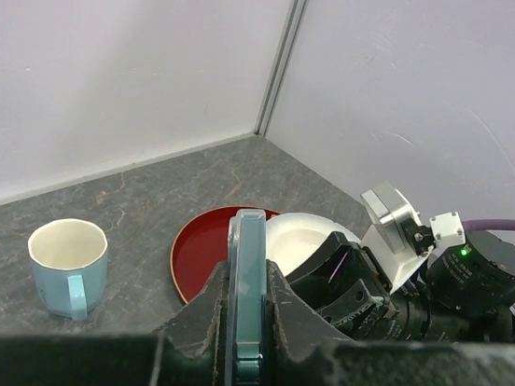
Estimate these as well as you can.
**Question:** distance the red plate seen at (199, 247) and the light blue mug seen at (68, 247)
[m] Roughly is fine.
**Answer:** 0.22 metres

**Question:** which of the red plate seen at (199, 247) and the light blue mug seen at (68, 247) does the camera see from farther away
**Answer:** the red plate

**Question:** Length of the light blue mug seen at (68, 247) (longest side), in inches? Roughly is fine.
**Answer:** 5 inches

